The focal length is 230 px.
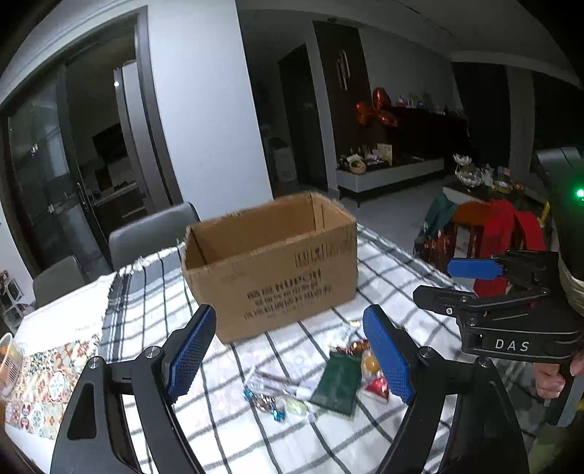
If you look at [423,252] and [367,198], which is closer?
[423,252]

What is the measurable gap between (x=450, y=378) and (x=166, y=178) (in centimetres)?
147.6

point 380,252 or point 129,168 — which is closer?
point 380,252

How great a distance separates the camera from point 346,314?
33.8 centimetres

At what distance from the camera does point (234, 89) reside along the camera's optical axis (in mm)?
1103

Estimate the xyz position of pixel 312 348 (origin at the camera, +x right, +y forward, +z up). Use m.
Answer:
(0.033, 0.298, -0.143)

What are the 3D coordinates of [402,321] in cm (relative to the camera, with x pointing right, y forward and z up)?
(17.3, 30.1, -11.3)

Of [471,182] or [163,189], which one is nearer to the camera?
[163,189]

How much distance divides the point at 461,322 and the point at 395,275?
31.3 centimetres

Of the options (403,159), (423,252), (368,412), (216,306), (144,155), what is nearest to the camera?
(368,412)

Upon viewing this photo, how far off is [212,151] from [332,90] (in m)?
1.701

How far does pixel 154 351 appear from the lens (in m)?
0.072

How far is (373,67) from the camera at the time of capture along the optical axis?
2.044 m

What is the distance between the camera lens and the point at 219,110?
1134mm

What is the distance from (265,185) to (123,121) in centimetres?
117.4

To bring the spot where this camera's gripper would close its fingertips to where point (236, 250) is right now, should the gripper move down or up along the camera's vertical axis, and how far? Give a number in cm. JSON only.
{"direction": "up", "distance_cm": 3.0}

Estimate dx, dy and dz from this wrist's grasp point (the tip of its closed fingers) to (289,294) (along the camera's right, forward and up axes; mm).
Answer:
(0, 172, -29)

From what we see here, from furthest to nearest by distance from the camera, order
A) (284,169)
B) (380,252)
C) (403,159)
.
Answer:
(284,169), (403,159), (380,252)

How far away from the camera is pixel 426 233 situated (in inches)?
21.77

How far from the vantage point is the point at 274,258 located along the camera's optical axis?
0.265 m

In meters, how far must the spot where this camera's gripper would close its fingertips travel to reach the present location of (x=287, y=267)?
0.147

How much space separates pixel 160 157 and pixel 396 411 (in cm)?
149.0

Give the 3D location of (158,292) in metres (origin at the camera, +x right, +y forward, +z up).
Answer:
(-0.310, 0.461, -0.106)

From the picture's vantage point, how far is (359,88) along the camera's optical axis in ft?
6.872

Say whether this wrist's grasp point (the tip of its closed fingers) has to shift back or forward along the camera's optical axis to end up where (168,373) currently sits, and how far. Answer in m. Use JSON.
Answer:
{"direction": "back", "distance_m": 0.065}

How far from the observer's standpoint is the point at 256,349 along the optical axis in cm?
31.0

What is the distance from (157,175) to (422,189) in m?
3.060
